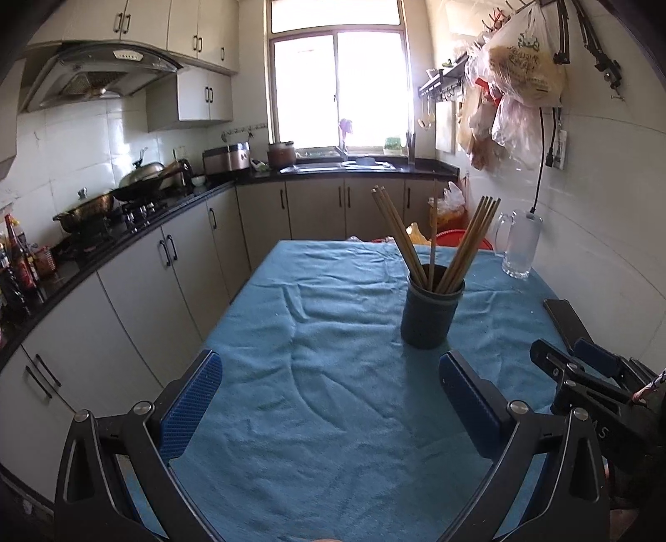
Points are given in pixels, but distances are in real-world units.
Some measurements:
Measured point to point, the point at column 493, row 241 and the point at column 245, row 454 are 117.0 cm apart.
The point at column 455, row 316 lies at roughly 41.1 cm from the camera.
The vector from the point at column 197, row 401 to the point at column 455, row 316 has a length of 42.5 cm.
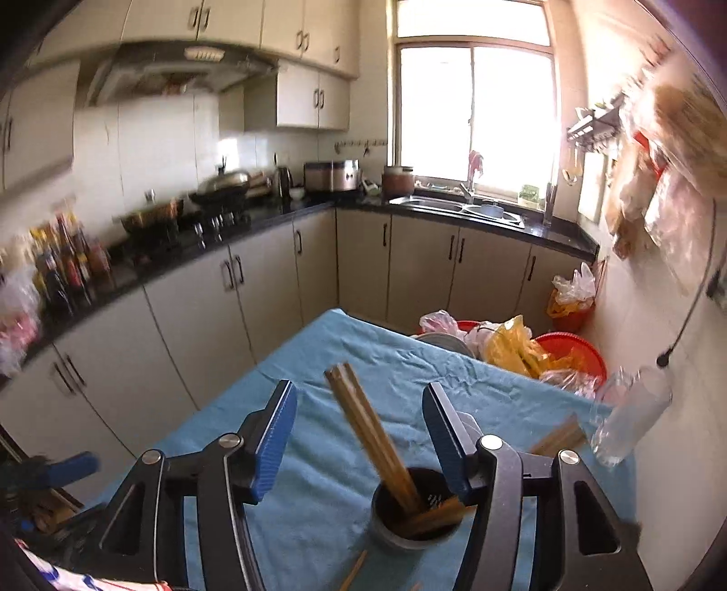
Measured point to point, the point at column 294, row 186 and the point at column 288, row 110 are 58.5 cm apart.
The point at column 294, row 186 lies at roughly 176.5 cm from the camera.
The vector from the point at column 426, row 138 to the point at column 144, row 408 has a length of 227.8 cm.
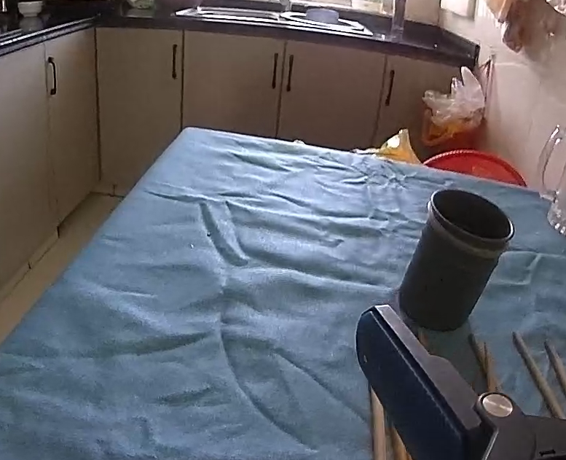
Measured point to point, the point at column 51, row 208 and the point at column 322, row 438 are 145.4 cm apart.
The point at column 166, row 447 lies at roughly 25.1 cm from the camera.
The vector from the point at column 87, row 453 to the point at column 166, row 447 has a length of 4.9 cm.
